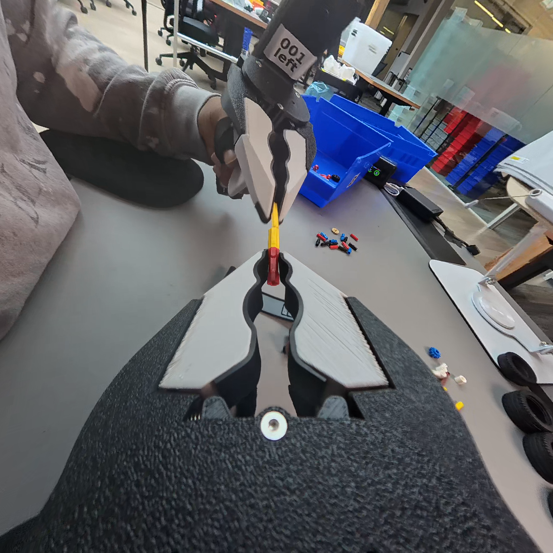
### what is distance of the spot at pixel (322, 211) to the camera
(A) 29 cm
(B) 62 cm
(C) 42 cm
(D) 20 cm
(C)

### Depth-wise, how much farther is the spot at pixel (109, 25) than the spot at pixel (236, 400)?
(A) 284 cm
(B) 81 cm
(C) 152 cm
(A)

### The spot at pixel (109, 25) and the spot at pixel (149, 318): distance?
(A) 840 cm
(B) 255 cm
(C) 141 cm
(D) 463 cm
(D)

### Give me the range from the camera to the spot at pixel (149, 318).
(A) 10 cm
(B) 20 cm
(B)

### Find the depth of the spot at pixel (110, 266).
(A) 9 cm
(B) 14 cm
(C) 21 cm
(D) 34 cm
(C)

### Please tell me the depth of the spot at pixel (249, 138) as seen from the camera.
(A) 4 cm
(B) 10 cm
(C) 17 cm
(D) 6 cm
(C)

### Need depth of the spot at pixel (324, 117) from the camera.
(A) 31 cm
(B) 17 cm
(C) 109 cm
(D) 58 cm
(D)

